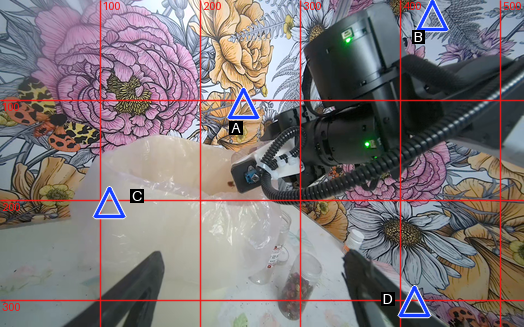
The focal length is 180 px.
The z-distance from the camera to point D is 60 mm.
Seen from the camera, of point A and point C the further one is point A.
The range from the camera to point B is 602 mm.
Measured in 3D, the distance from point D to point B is 898 mm.
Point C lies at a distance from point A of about 564 mm.
